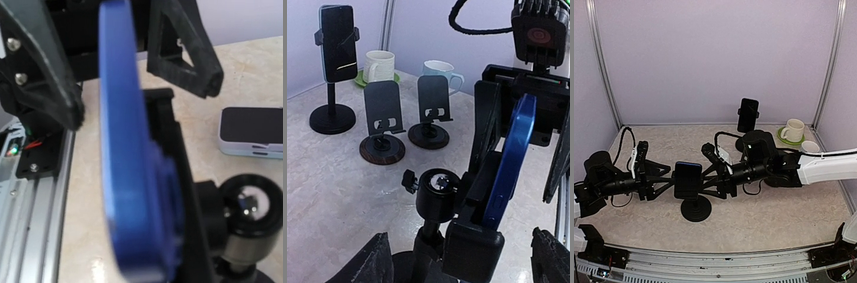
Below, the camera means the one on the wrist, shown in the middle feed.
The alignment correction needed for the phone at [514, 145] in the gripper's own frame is 1.9 cm right and 4.2 cm up.
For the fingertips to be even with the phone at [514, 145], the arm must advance 1.3 cm.
